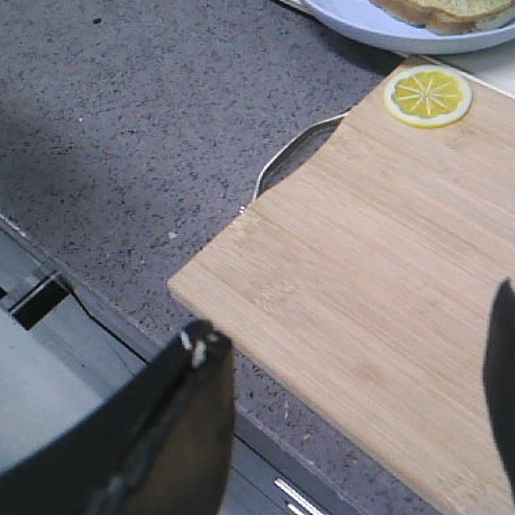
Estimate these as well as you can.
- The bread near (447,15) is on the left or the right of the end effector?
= right
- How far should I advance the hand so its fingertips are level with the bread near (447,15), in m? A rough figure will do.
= 0.38
